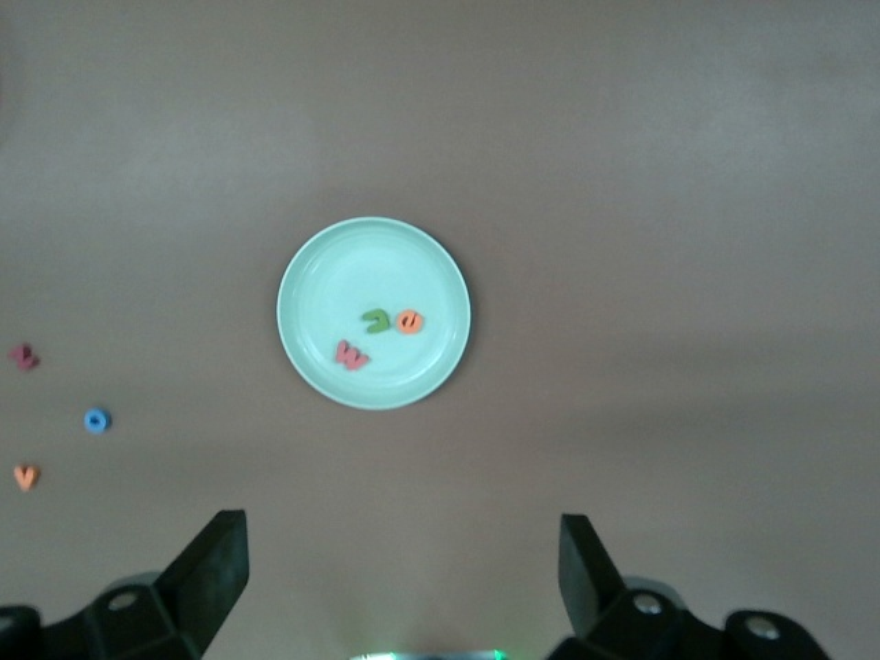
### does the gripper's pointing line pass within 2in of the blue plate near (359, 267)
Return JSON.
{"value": false}

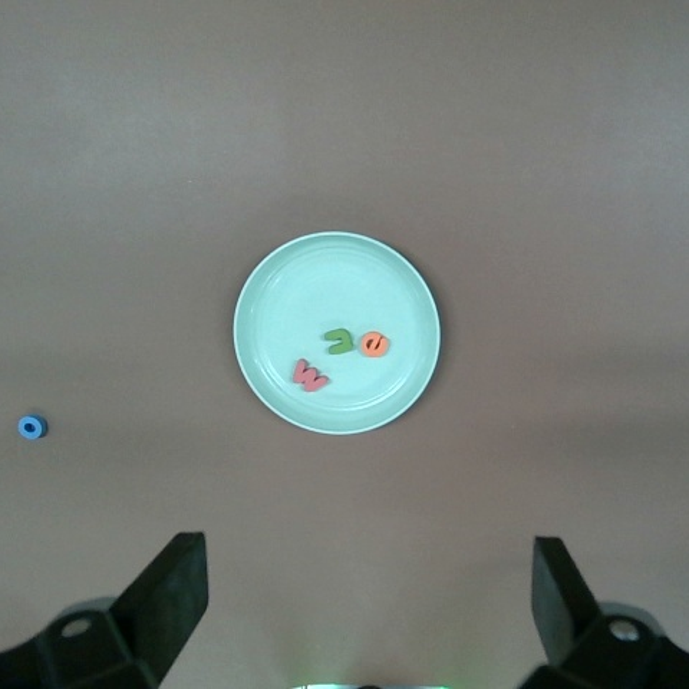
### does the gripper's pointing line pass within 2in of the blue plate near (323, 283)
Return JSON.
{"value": false}

